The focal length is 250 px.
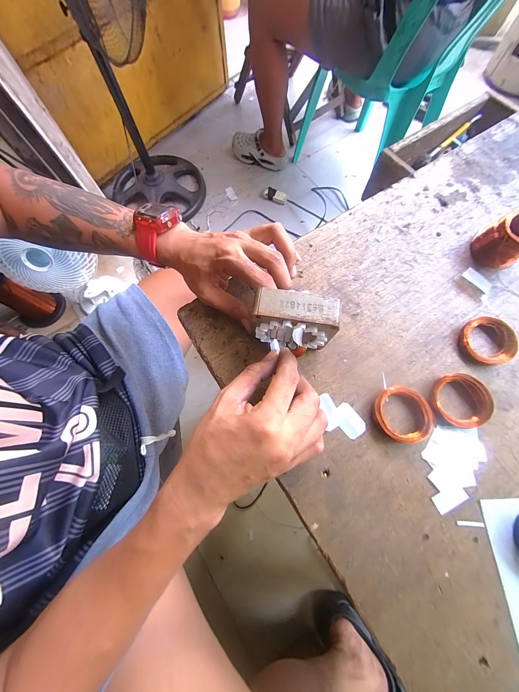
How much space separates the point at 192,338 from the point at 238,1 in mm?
2754

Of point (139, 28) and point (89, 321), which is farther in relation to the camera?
point (139, 28)

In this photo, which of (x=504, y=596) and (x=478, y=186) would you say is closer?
(x=504, y=596)

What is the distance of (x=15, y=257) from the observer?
561mm

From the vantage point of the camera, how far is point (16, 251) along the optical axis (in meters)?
0.55

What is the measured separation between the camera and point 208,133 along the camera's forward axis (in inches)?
51.00

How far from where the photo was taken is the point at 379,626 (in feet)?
0.66

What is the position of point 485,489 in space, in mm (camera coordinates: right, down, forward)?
(210, 133, 227)

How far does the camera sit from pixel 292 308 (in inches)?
7.91

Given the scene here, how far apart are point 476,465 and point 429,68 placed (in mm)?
1126

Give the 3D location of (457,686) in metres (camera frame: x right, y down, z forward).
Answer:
(0.154, 0.265, 0.191)

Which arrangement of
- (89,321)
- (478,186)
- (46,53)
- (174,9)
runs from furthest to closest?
1. (174,9)
2. (46,53)
3. (89,321)
4. (478,186)

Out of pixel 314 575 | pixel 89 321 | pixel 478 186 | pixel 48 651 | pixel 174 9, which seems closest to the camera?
pixel 48 651

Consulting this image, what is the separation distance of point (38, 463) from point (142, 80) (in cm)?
154.9

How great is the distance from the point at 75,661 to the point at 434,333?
42.1cm

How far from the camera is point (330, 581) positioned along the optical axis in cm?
60.9

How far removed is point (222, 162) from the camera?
4.109 feet

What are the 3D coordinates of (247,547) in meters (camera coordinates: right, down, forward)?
(-0.030, 0.518, 0.631)

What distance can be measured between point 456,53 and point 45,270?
1.28m

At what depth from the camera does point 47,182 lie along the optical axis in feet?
0.89

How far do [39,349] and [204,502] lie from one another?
1.117 ft

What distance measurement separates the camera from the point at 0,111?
0.53m

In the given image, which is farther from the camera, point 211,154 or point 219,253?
point 211,154
